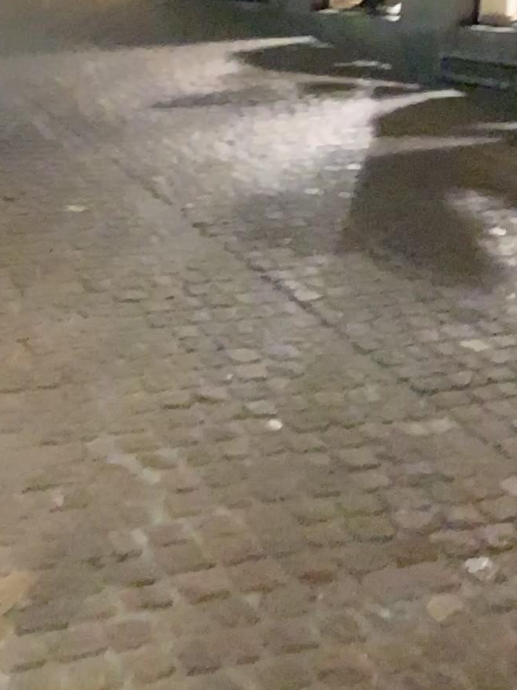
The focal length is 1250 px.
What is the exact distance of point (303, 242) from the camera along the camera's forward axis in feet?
14.8

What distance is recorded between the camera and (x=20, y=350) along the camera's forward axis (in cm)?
344

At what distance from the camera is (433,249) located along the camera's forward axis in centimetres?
455

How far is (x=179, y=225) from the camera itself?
15.2 feet

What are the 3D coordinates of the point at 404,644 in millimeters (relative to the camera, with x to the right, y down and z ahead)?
(266, 550, 2278)

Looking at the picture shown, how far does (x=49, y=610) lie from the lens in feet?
7.54

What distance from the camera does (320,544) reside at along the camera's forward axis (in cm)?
259

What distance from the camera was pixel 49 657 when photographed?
2160 mm

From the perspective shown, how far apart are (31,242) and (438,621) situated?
7.99 ft

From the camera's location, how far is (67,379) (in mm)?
3274

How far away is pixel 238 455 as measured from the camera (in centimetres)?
293

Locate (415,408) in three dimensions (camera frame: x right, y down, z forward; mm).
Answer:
(410, 167, 3272)

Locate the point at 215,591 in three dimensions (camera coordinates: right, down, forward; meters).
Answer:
(-0.08, 0.48, 2.39)
